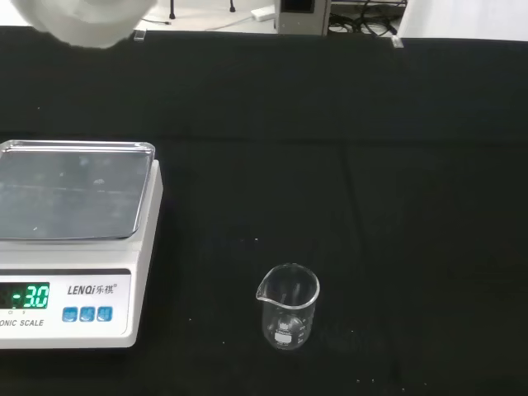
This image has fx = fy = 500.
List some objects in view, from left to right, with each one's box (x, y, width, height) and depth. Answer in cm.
- white electronic scale: [0, 140, 163, 209]; 51.9 cm
- white power strip: [251, 5, 25, 16]; 259.2 cm
- glass beaker: [256, 263, 64, 87]; 50.7 cm
- gray metal box: [275, 0, 57, 35]; 221.9 cm

